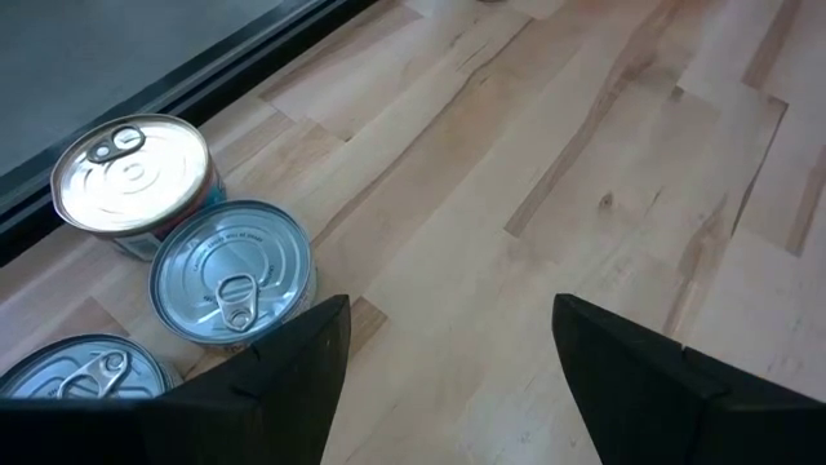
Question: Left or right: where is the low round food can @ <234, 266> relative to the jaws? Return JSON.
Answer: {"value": "left"}

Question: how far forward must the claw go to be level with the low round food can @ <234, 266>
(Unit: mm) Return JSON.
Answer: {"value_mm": 112}

